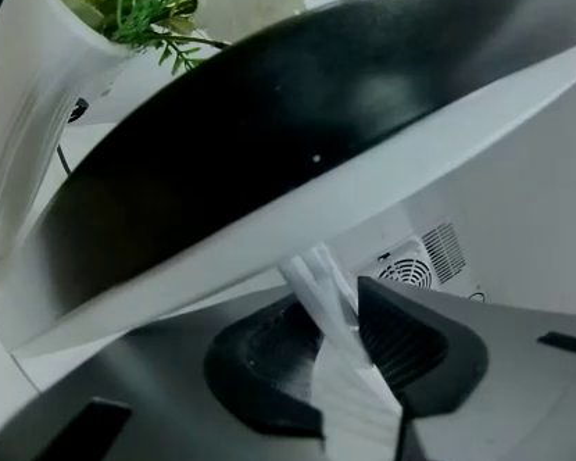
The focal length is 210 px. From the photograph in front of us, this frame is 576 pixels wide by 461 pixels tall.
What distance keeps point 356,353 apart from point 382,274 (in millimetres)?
186

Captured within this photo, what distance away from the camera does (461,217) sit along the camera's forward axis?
212mm

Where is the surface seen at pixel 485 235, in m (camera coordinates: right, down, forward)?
(0.243, 0.021, 0.196)

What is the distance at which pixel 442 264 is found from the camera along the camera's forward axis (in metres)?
0.236

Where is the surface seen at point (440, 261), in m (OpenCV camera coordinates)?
(0.196, 0.051, 0.234)

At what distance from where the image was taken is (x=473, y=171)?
166mm

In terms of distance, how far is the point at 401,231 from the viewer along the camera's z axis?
0.226m

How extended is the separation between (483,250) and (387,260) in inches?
5.51

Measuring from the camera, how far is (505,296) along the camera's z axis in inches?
7.97

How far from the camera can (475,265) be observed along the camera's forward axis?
0.763ft

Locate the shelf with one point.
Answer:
[328,290]

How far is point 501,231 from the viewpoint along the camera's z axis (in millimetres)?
165

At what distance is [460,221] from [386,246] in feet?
0.350

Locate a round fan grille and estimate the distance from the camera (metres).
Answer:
[405,270], 0.238 metres

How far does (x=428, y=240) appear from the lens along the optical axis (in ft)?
0.745
